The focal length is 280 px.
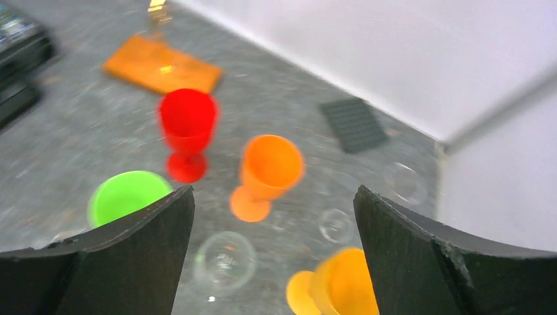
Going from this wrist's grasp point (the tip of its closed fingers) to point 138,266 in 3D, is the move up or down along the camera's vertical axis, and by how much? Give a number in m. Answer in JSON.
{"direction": "down", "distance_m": 0.017}

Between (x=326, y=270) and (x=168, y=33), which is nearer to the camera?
(x=326, y=270)

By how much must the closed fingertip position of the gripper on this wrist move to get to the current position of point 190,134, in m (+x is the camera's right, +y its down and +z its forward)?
(-0.139, -0.056, 0.310)

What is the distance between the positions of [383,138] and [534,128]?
0.28m

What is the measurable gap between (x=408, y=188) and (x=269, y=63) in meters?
0.45

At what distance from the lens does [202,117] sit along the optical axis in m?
0.44

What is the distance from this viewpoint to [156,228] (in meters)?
0.10

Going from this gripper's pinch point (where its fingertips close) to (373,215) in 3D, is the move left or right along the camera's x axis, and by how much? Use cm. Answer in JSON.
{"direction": "right", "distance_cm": 4.2}

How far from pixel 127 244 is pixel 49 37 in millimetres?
643

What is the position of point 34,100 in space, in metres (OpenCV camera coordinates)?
(-0.432, -0.103, 0.501)

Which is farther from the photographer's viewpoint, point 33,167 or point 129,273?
point 33,167

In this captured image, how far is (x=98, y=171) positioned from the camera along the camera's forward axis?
481 millimetres

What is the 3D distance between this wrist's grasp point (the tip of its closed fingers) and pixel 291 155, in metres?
0.27

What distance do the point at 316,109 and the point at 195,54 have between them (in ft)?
1.04

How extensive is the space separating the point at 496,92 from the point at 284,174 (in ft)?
1.78

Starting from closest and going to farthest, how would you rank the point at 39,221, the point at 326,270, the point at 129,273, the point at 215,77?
the point at 129,273, the point at 326,270, the point at 39,221, the point at 215,77

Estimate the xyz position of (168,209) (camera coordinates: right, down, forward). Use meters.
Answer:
(-0.043, 0.020, 0.111)

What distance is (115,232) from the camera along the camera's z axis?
85mm

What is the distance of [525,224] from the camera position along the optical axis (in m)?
0.47

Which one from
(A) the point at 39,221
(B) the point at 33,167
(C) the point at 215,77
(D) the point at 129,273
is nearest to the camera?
(D) the point at 129,273

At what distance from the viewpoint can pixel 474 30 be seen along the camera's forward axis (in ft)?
1.83

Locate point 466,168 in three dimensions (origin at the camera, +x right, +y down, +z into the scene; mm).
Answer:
(458, 25, 681)

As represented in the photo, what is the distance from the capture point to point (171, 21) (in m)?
0.70

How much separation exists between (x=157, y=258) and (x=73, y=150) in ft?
1.63

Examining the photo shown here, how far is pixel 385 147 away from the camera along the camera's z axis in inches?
27.25

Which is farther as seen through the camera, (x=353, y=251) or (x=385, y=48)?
(x=385, y=48)

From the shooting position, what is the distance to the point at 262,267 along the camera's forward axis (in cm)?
48.0
